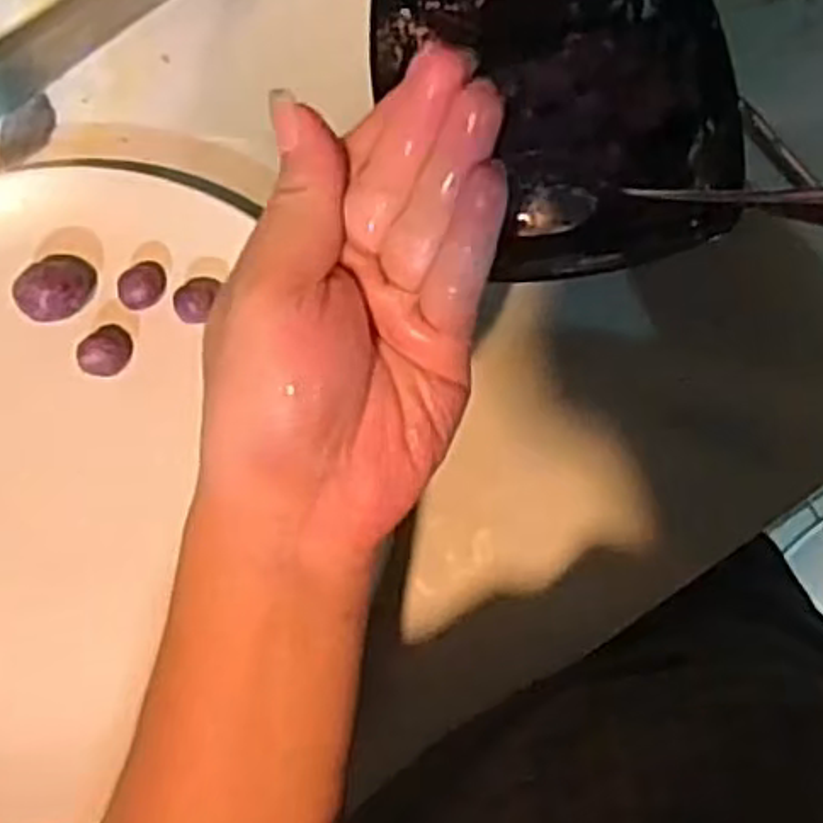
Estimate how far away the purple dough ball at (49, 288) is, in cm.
40.9
